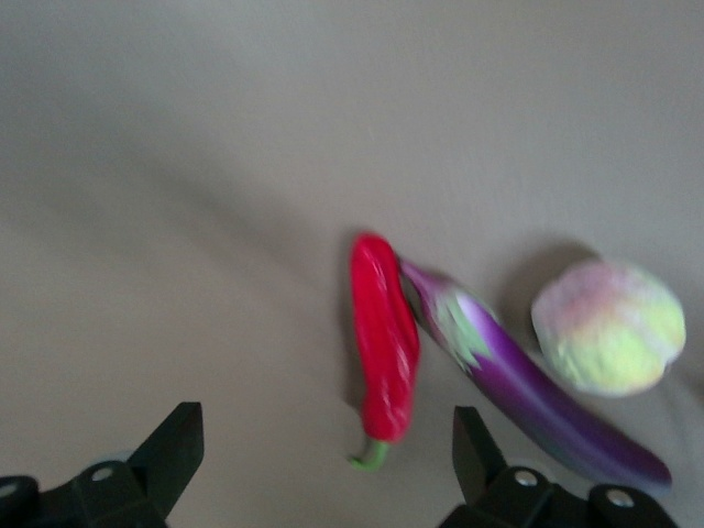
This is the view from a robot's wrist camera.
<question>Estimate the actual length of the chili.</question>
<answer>13.2 cm.</answer>
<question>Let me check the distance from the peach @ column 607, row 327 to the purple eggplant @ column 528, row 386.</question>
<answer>5.8 cm.</answer>
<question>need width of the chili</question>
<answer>3.8 cm.</answer>
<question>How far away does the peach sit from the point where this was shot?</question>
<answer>22.5 cm.</answer>
